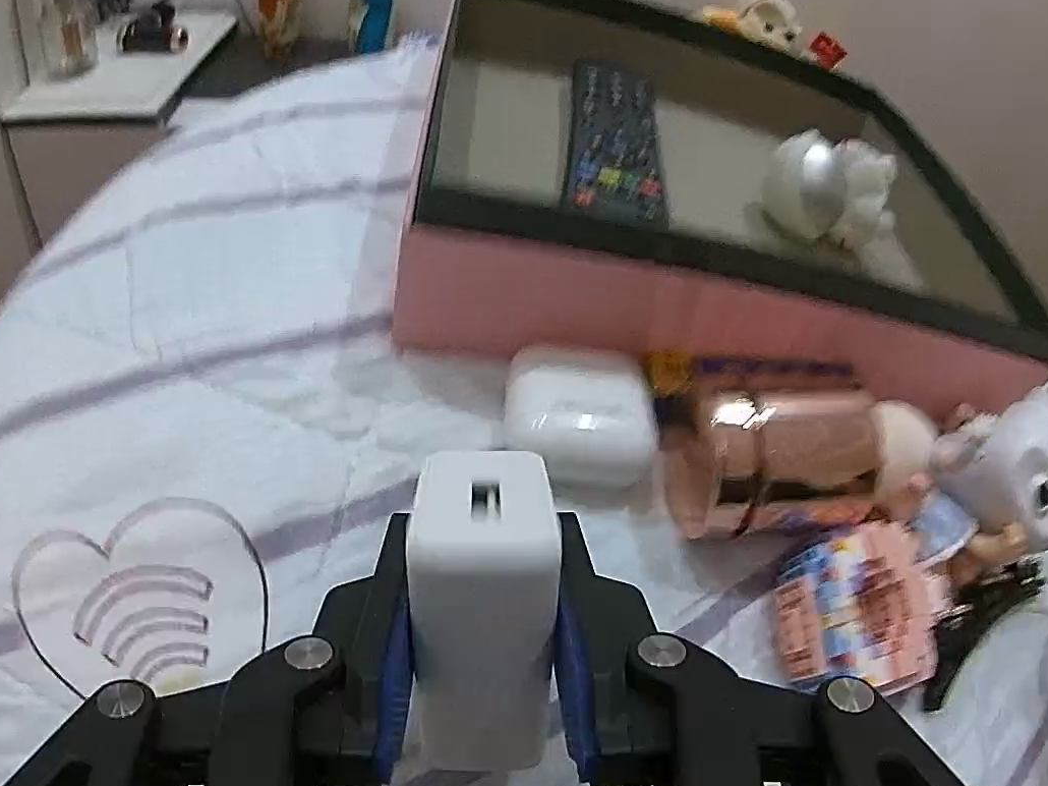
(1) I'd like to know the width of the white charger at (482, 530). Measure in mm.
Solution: The width across the white charger at (482, 530) works out to 21 mm.
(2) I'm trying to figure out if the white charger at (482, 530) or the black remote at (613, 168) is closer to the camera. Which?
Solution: Looking at the white charger at (482, 530) and the black remote at (613, 168), what sits nearer the lens is the white charger.
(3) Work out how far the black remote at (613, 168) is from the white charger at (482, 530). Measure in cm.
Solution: The black remote at (613, 168) and the white charger at (482, 530) are 20.3 cm apart.
